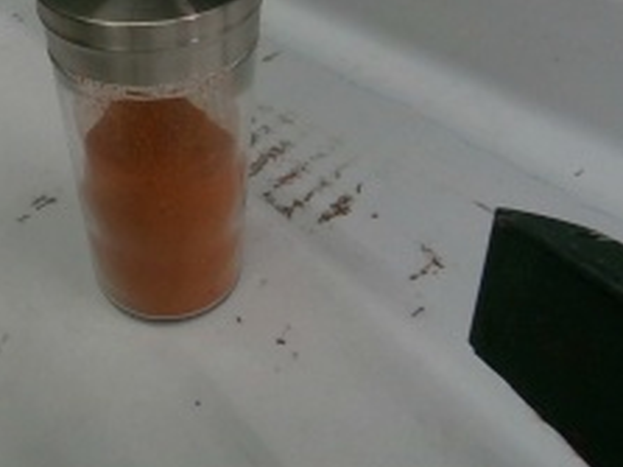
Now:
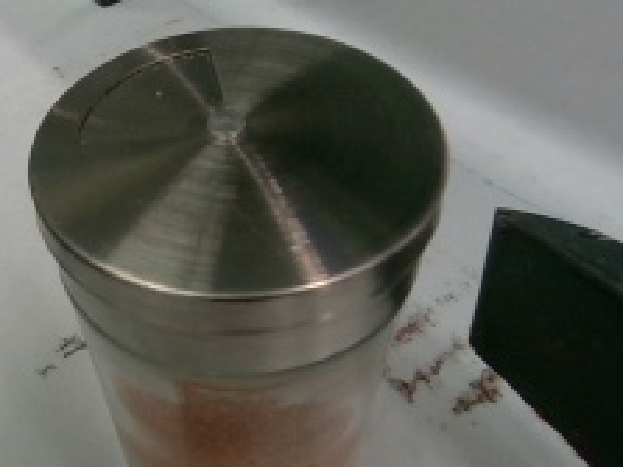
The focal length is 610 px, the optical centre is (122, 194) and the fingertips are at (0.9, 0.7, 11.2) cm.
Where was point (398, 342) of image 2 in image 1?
[281, 184]
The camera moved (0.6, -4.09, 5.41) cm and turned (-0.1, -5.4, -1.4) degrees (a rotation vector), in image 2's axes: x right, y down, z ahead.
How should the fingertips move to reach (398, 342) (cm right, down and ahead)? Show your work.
Match in image 1: (281, 184)
Lens distortion: small
Without the rotation = (281, 184) rotated by (0.1, 5.4, 1.4) degrees = (344, 187)
Disparity in y = 187 - 342 = -155 px
Pixels from centre = 187 - 194 = -7 px
Depth = (focal length * move down - pixels from centre * move ahead) / disparity = (610 * (-4.09) - (-7) * 5.41) / (-155) = (-2494.9 - (-37.87)) / (-155) = -2457.03 / (-155) = 15.9 cm
Right of the camera = (x - centre x) * depth / focal length = (398 - 122) * 15.9 / 610 = 7.2 cm
Down from the camera = (y - centre y) * depth / focal length = (342 - 194) * 15.9 / 610 = 3.9 cm
Offset = (right, down, depth) - fingertips = (7.2, 3.9, 15.9) - (0.9, 0.7, 11.2) = (6.3, 3.2, 4.7) cm
Between the fingers? no
